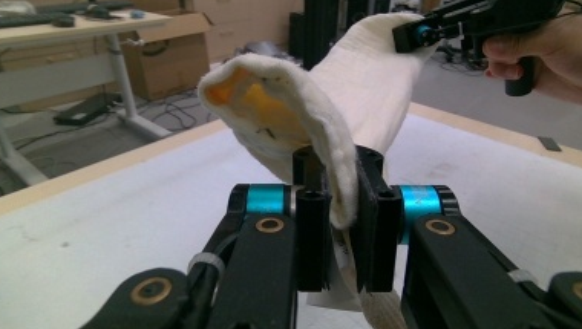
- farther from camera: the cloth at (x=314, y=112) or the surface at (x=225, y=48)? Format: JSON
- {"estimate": "surface at (x=225, y=48)"}
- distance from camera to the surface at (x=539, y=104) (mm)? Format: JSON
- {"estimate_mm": 2484}
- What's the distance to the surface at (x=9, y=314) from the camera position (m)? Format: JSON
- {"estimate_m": 0.260}
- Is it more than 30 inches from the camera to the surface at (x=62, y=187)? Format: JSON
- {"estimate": false}
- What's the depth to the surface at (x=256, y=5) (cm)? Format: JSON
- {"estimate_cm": 306.5}
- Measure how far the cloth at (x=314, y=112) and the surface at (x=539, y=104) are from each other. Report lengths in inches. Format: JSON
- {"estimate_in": 122.0}
